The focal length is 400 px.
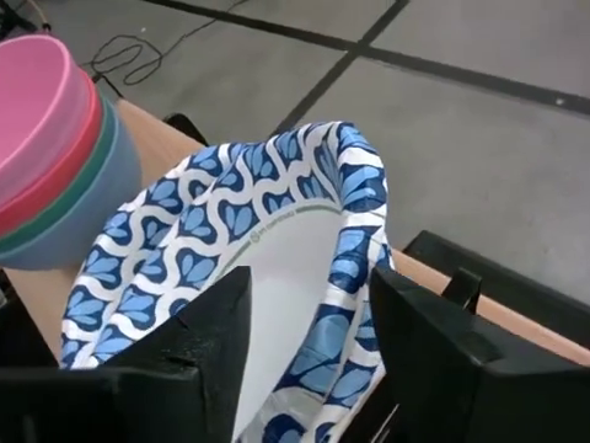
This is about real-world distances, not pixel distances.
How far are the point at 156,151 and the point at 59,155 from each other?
159 mm

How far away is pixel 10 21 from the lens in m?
2.98

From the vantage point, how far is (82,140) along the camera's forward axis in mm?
240

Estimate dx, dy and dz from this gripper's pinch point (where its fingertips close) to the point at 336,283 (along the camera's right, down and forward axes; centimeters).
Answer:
(0.7, 0.2, 2.7)

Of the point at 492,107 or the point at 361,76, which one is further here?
the point at 361,76

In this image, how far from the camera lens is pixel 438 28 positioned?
71.70 inches

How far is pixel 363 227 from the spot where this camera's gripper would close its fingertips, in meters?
0.04

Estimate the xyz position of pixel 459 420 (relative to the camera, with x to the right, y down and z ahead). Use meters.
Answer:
(0.027, 0.032, 0.066)

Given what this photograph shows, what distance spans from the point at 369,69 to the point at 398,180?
2.111ft

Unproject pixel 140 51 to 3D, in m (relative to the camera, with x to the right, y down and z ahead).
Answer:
(-0.999, -1.101, 2.556)

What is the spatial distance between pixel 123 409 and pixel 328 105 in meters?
1.83

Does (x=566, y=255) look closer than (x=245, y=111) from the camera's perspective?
Yes

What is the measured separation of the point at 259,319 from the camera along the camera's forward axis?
0.22 meters

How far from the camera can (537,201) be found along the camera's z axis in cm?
127.6

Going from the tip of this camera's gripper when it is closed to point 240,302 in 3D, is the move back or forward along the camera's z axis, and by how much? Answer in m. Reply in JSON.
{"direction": "back", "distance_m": 0.025}

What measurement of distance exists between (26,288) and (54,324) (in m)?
0.06

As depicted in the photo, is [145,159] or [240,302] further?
[145,159]

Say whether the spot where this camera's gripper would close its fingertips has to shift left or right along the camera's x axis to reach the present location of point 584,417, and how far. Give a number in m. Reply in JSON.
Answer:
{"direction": "right", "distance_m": 0.023}

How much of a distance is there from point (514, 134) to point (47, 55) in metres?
1.50

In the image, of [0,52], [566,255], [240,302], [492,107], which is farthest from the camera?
[492,107]

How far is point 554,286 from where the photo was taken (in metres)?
1.14

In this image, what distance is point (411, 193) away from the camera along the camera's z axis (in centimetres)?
142.5

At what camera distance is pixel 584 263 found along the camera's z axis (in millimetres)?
1142

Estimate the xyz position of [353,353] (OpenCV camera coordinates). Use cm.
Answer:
(1.9, 4.4, 13.3)

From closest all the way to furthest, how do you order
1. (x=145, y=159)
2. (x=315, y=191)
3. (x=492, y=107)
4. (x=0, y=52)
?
1. (x=315, y=191)
2. (x=0, y=52)
3. (x=145, y=159)
4. (x=492, y=107)

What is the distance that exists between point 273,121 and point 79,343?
1695 millimetres

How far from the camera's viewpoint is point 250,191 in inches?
9.35
